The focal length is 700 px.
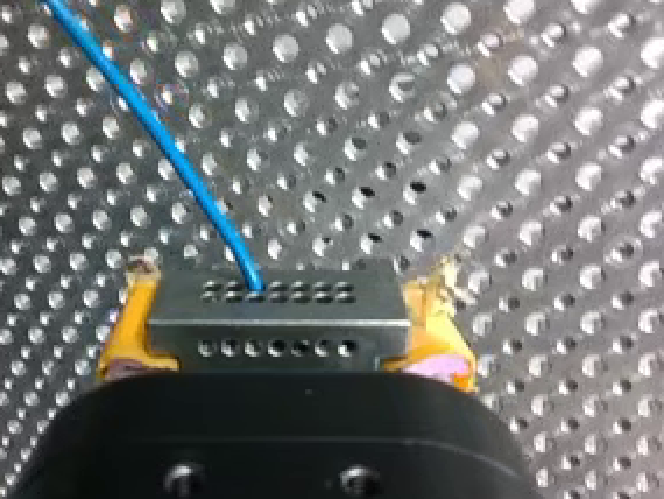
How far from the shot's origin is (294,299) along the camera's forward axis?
115 mm

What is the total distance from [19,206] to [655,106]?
0.261 meters

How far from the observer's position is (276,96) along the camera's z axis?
265 mm

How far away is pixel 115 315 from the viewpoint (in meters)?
0.330

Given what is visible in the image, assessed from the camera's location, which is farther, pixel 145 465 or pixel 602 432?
pixel 602 432

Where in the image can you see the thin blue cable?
[143, 113]

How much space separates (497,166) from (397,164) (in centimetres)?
3.6

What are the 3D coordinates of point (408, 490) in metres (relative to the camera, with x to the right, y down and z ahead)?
(0.008, 0.025, 0.072)

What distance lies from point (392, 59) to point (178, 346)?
0.554 feet

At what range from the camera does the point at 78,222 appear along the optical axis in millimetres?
311

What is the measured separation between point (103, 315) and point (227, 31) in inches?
5.96

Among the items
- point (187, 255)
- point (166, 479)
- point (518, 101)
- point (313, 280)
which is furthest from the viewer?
point (187, 255)

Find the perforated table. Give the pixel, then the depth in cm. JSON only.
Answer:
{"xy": [599, 148], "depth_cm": 24.9}

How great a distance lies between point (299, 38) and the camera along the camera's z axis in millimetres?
255

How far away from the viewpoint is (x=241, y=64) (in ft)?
0.868

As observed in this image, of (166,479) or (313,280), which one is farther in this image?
(313,280)

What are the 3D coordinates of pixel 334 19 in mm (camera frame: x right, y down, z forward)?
(1, -80, 249)

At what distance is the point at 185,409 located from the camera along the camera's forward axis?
81 millimetres

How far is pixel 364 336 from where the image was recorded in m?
0.111
